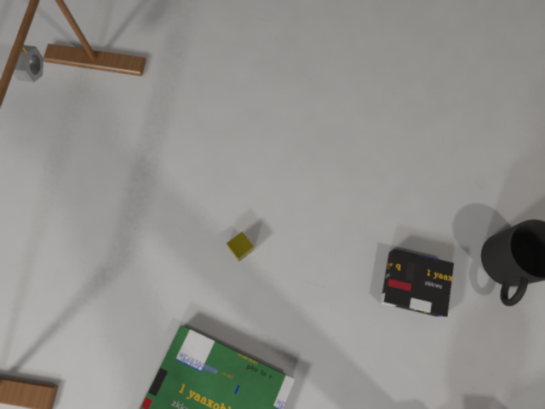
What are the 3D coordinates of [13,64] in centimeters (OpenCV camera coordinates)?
(-29.9, -16.1, 52.2)

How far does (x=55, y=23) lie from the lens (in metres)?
0.757

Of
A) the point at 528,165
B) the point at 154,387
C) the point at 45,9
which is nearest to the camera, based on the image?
the point at 154,387

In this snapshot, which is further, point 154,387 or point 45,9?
point 45,9

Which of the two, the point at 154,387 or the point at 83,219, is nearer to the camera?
the point at 154,387

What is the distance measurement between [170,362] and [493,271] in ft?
1.497

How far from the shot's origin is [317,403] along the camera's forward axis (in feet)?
1.962

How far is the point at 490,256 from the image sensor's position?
631 millimetres

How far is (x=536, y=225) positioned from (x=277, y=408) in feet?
1.373

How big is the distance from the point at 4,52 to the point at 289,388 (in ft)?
2.247

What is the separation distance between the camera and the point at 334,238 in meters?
0.662

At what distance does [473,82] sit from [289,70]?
0.988ft

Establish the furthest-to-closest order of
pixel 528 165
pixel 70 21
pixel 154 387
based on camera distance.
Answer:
pixel 528 165, pixel 70 21, pixel 154 387

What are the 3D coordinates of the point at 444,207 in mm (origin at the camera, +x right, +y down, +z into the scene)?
(257, 4, 679)

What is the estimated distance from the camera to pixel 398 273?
62.1 centimetres

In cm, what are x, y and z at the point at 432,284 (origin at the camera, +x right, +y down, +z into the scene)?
(21.8, 10.8, 61.8)

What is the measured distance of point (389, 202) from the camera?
2.229 ft

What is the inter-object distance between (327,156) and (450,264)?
23.6cm

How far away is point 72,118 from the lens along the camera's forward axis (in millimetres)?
709

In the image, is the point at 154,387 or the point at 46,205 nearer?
the point at 154,387

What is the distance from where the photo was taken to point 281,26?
764 millimetres

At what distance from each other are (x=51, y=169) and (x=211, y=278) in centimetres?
29.6

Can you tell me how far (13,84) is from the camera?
72.3 centimetres
